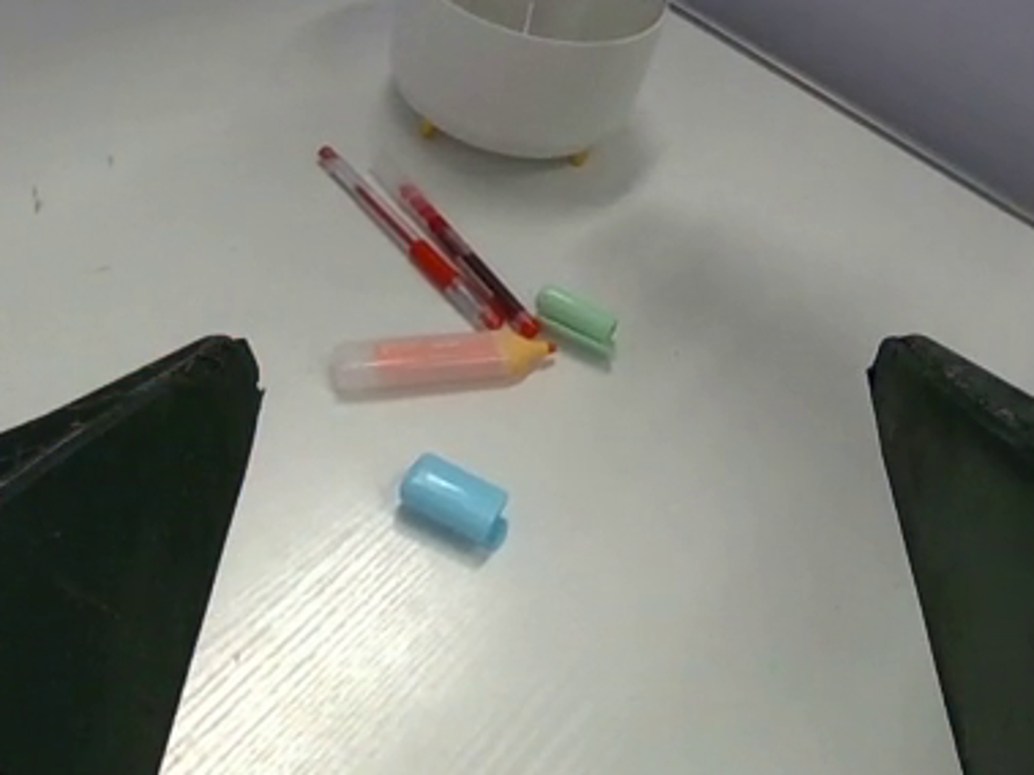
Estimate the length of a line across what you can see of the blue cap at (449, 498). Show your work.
Real size: about 4.4 cm
Opposite edges: (405, 476), (505, 526)
Apparent size = sqrt((505 - 405)^2 + (526 - 476)^2) = 112 px
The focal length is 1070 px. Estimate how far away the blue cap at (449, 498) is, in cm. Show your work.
Depth = focal length * real size / apparent size = 1070 * 4.4 / 112 = 42.0 cm
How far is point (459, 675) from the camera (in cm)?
38.3
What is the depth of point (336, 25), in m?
0.666
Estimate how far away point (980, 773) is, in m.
0.111
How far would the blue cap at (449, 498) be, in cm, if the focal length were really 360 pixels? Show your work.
Depth = focal length * real size / apparent size = 360 * 4.4 / 112 = 14.1 cm
